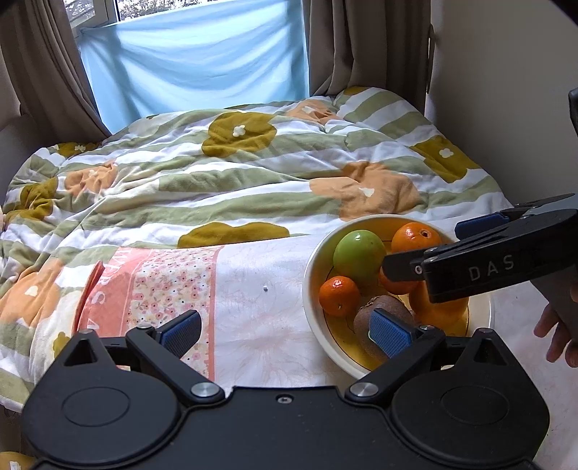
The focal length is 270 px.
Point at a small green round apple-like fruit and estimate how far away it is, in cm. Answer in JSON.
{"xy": [358, 256], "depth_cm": 24.4}
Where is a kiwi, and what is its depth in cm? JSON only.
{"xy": [362, 325], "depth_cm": 21.1}
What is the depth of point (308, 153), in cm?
73.2
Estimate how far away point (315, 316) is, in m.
0.225
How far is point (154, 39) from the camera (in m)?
0.910
